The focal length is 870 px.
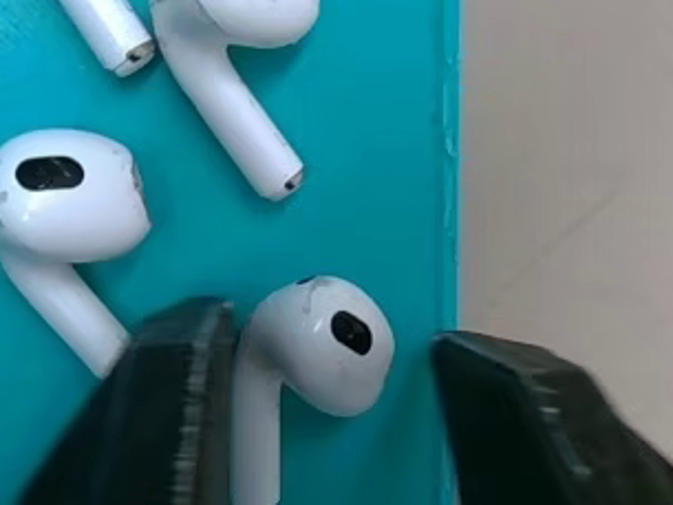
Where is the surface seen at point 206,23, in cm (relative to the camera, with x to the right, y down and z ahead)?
(-1.4, -2.4, 9.2)

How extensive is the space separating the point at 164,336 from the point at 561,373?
37mm

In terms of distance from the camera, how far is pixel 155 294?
9.9 cm

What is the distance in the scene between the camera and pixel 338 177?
0.104 meters

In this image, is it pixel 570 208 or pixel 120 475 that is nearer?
pixel 120 475

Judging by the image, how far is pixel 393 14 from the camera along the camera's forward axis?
103 mm

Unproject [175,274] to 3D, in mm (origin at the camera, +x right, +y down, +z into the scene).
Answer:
(-19, 3, 100)

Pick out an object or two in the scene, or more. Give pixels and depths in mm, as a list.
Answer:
- earbuds [318, 347]: 96 mm

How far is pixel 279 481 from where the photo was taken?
105 millimetres

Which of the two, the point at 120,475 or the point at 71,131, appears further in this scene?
the point at 71,131

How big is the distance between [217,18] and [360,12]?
1.9cm

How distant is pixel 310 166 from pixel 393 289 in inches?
0.71

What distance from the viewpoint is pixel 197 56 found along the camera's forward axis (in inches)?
3.69

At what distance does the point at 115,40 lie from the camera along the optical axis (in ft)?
0.300

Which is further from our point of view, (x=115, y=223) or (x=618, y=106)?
(x=618, y=106)

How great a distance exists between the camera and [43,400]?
0.096 metres

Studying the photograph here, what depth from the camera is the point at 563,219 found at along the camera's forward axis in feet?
0.360
